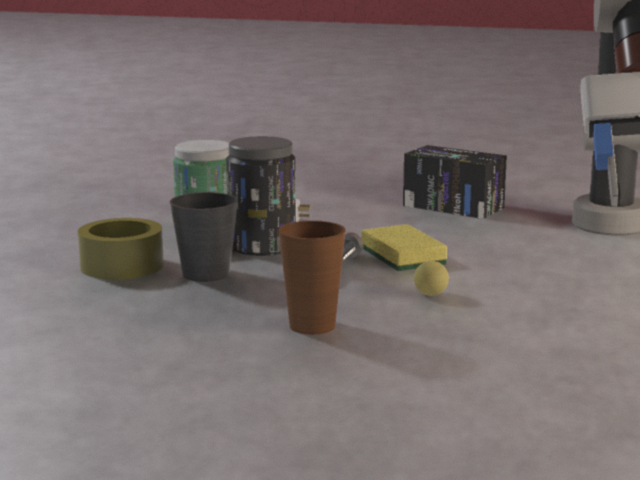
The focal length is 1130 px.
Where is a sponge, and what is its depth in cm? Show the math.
Position in the image: (403, 246)
Endpoints: (368, 251), (440, 242)
Size in the image = √((440 - 368)² + (251 - 242)²) = 73 px
Actual size ≈ 9.5 cm
Distance from the camera = focal length × actual size / size in the image = 1130 × 9.5 / 73 = 147.1 cm
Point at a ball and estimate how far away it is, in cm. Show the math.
Position in the image: (431, 278)
Endpoints: (419, 266), (443, 290)
Size in the image = √((443 - 419)² + (290 - 266)²) = 34 px
Actual size ≈ 3.8 cm
Distance from the camera = focal length × actual size / size in the image = 1130 × 3.8 / 34 = 126.3 cm
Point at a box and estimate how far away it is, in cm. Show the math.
Position in the image: (454, 181)
Endpoints: (403, 175), (504, 188)
Size in the image = √((504 - 403)² + (188 - 175)²) = 102 px
Actual size ≈ 14.7 cm
Distance from the camera = focal length × actual size / size in the image = 1130 × 14.7 / 102 = 162.9 cm
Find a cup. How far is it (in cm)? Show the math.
Position in the image: (204, 234)
Endpoints: (176, 237), (233, 237)
Size in the image = 233 - 176 = 57 px
Actual size ≈ 6.7 cm
Distance from the camera = focal length × actual size / size in the image = 1130 × 6.7 / 57 = 132.8 cm
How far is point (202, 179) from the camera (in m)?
1.59
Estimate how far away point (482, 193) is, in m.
1.59
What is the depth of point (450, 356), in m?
1.12
